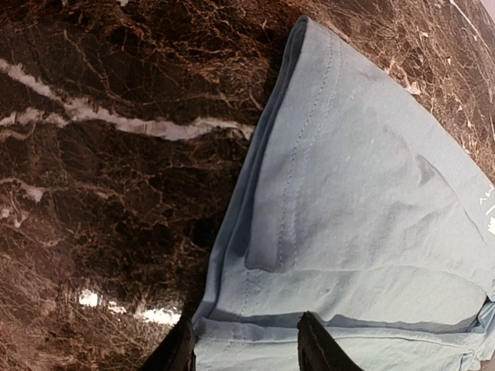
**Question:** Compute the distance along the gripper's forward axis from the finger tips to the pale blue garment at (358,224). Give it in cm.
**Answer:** 4

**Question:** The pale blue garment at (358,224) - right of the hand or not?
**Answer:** Yes.

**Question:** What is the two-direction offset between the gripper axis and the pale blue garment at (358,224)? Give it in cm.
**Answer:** 6 right, 2 up

